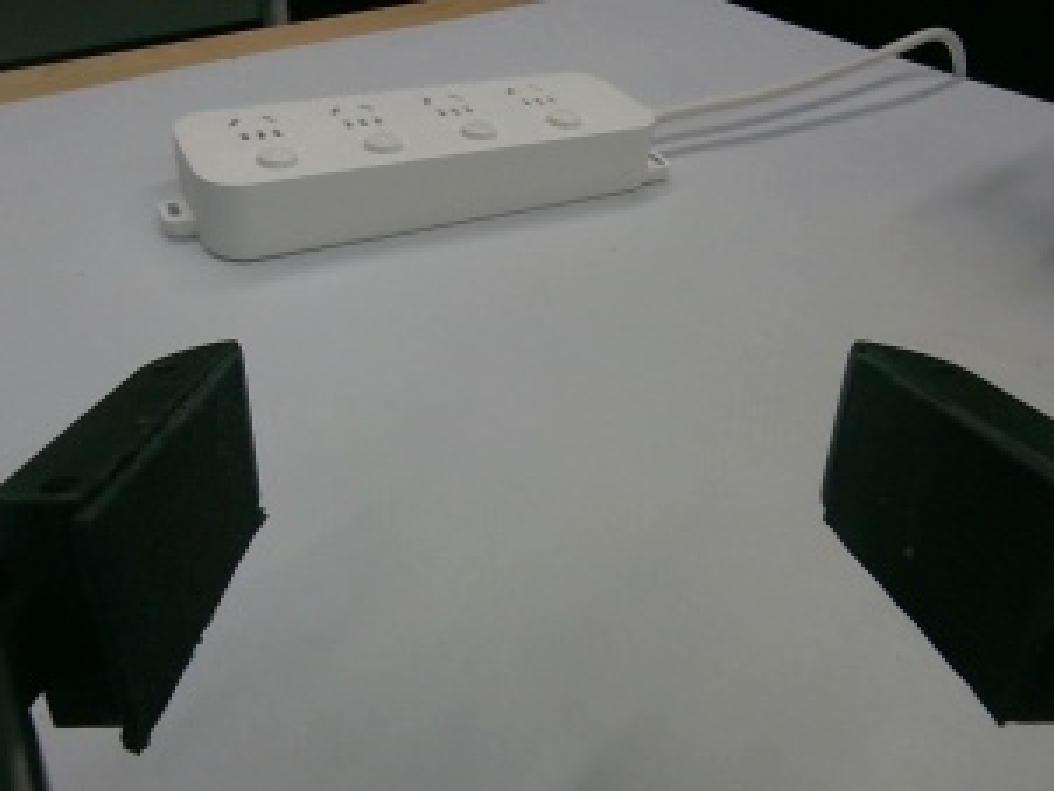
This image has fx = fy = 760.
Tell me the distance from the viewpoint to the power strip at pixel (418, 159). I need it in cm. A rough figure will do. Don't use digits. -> twenty-nine centimetres
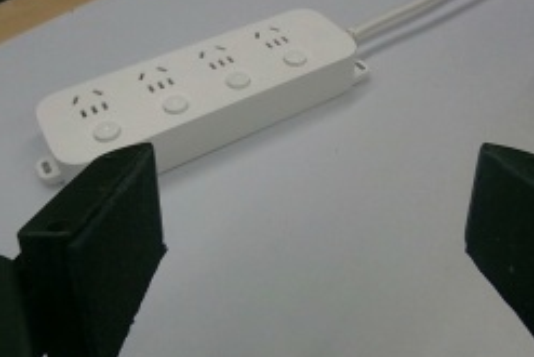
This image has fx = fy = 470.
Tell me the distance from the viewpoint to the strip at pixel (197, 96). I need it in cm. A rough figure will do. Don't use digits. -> twenty-eight centimetres
